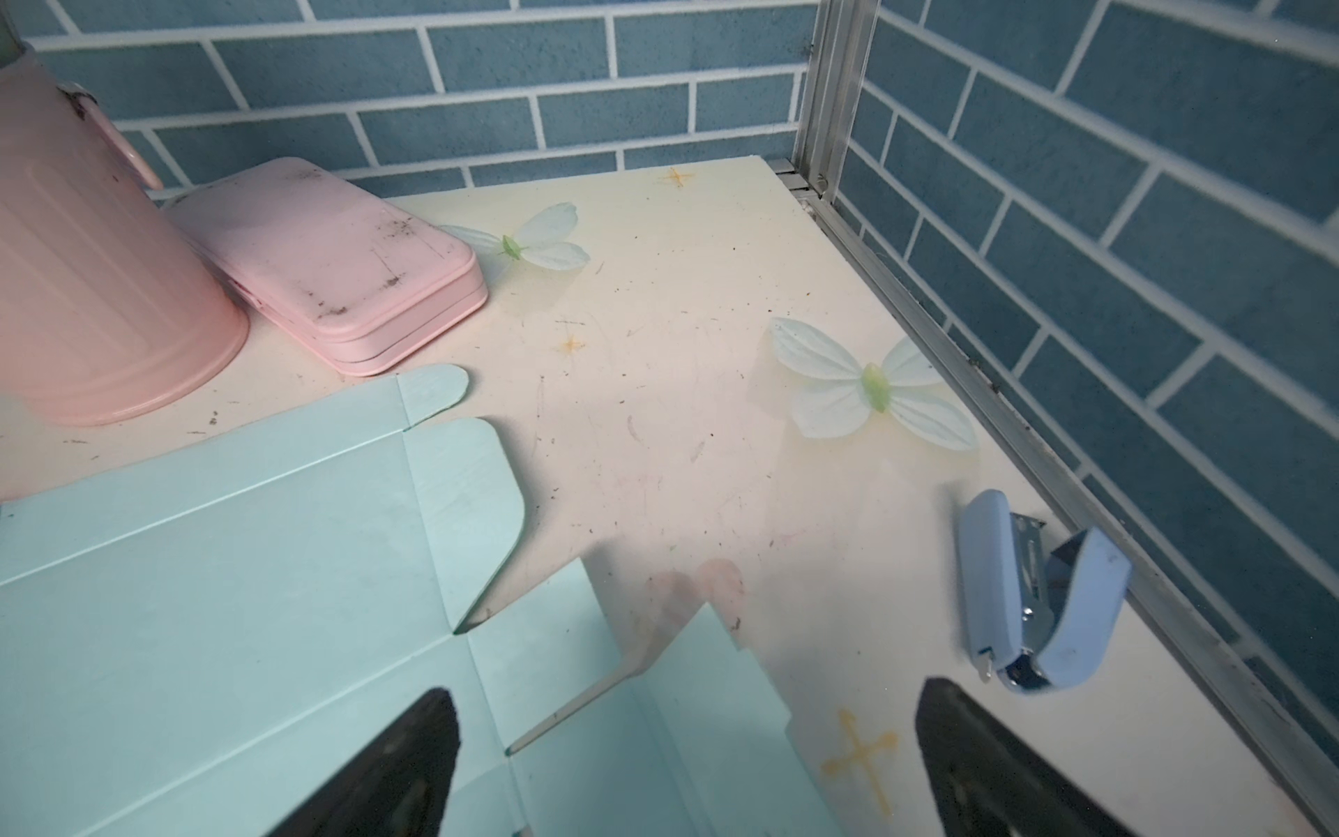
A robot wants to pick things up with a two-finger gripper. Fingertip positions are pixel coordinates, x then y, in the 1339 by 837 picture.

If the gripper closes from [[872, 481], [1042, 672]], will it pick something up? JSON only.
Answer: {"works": false, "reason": "finger_hits_object"}

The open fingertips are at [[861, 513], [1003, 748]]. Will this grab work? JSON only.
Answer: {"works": false, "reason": "slips"}

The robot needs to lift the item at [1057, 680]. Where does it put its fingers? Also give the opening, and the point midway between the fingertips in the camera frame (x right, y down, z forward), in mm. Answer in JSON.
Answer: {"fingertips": [[927, 502], [1115, 711]], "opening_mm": 80, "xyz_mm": [118, 52, 170]}

